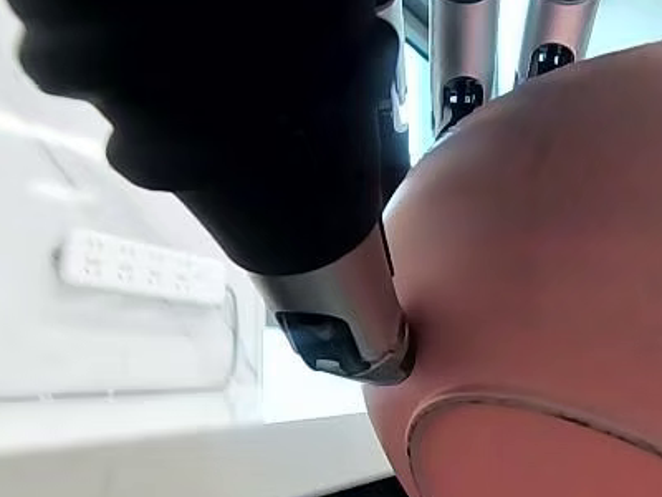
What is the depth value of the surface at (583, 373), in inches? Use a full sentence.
The estimated depth of the surface at (583, 373) from the camera is 2.7 inches.
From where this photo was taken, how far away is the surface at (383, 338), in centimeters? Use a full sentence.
Measured from the camera, the surface at (383, 338) is 8.8 centimeters away.
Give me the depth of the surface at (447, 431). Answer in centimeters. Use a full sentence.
The surface at (447, 431) sits 10.3 centimeters from the camera.
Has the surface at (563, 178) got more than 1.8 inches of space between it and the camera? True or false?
true
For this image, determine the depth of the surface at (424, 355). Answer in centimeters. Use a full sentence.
The surface at (424, 355) appears at a camera distance of 9.9 centimeters.
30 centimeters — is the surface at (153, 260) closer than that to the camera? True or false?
false
